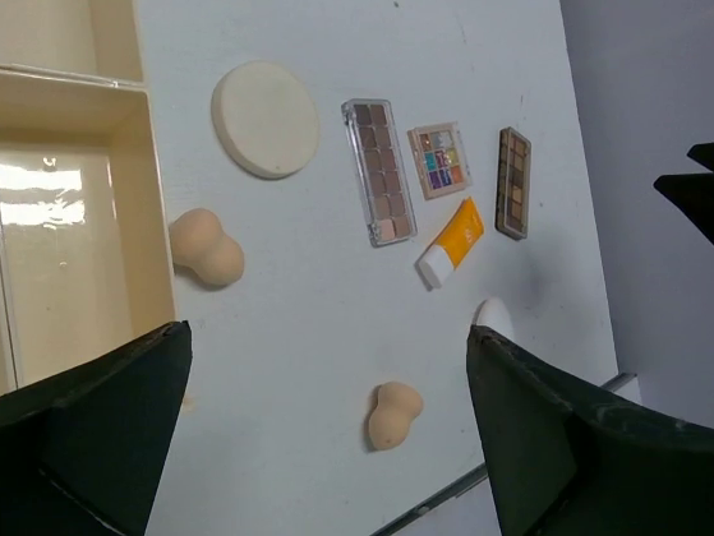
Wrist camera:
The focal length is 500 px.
Query: what is distance of the spot at (391,310) to the camera
Tell me briefly.
Result: Roughly 45.7 cm.
Query: distance from camera to the spot at (520,398)? Tell me briefly.
Result: Approximately 10.2 cm.
Query: Depth estimate for the spot at (638,368), please. Answer in a sentence.
Result: It's roughly 80.4 cm from the lens.
Query: How far are the spot at (638,368) and the spot at (9,13) from each other? Tell me briefly.
Result: Roughly 88.6 cm in a straight line.
